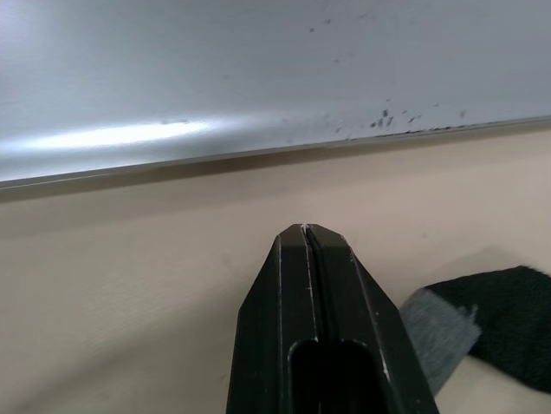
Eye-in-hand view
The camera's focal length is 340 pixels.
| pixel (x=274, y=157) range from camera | 0.105 metres |
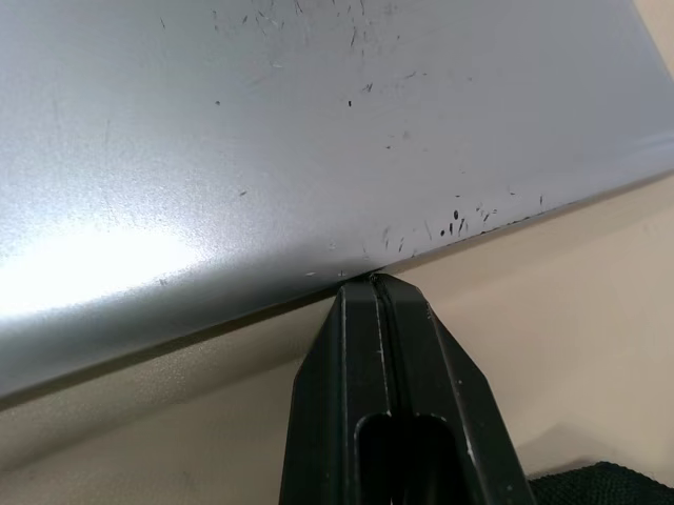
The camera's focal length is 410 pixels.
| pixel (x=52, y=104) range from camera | 0.077 metres |
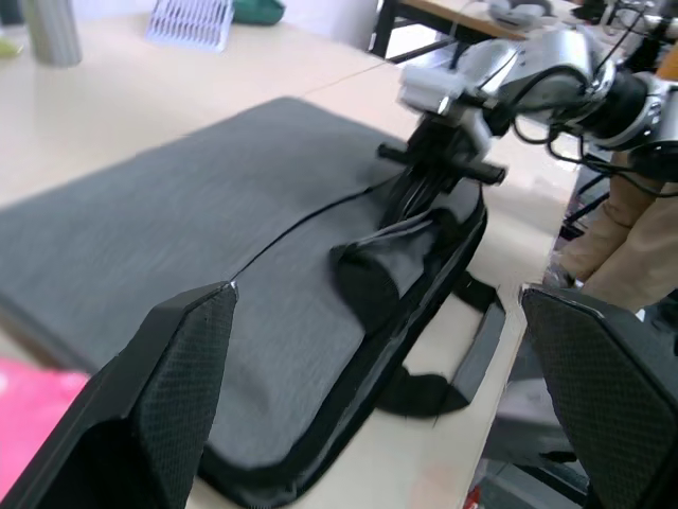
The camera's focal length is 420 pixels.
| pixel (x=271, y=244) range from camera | 0.293 metres |
